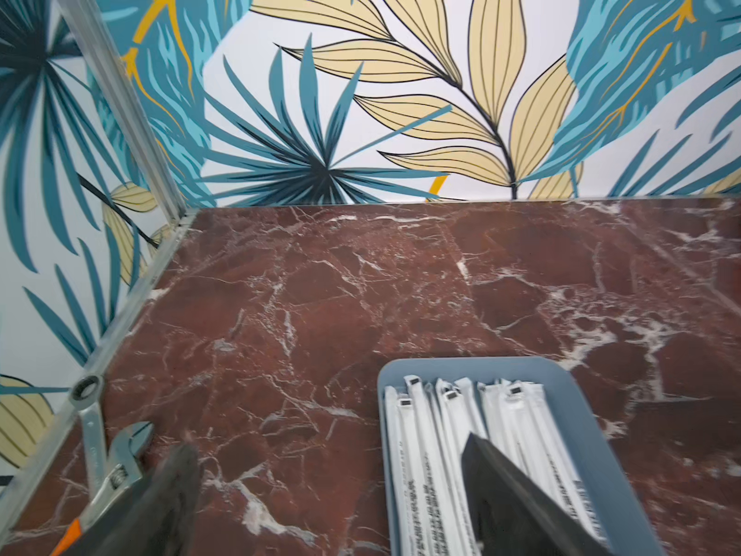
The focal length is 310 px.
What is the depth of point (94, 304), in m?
0.462
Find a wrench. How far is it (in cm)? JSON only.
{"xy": [87, 390], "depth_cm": 36.2}
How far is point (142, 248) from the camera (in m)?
0.564
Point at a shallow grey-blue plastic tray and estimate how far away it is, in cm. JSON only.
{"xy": [621, 516], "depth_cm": 23.7}
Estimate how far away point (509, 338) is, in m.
0.373
